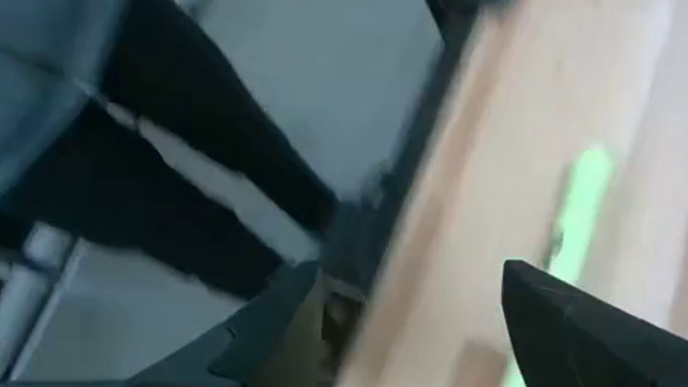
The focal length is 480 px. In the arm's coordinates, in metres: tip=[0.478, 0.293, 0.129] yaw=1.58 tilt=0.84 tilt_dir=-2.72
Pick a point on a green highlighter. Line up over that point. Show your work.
Green highlighter: at (590, 174)
Spot straight below the gripper: (505, 334)
Offset right in the picture: about 0.049 m
Offset up in the picture: about 0.074 m
Picture right, in the arm's axes = (cos(yaw), sin(yaw)) = (cos(1.58), sin(1.58)) = (-0.009, 1.000)
Picture up, in the arm's axes = (-sin(yaw), cos(yaw)) = (-1.000, -0.009)
Move = offset right * picture right + offset up * picture up = 0.049 * (-0.009, 1.000) + 0.074 * (-1.000, -0.009) = (-0.074, 0.048) m
Goal = tip + move = (0.478, 0.293) + (-0.074, 0.048) = (0.404, 0.341) m
Distance to move = sqrt((-0.074)^2 + 0.048^2) = 0.088 m
Already lined up (within 0.02 m)? 0.088 >= 0.02, so no
